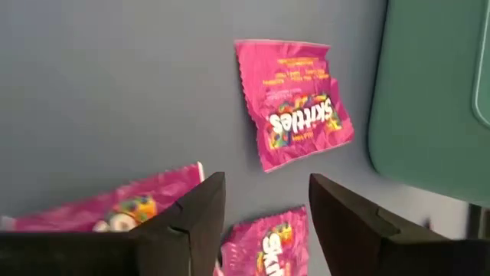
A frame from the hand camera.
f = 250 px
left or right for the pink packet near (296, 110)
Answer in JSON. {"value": "right"}
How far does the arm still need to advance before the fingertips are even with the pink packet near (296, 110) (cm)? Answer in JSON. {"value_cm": 5.3}
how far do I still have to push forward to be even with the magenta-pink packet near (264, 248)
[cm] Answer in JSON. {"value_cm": 1.5}
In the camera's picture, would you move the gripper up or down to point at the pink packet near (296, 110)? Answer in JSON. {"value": "up"}
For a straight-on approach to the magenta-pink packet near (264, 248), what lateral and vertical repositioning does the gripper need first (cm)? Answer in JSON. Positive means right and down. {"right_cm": -0.1, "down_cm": 5.3}
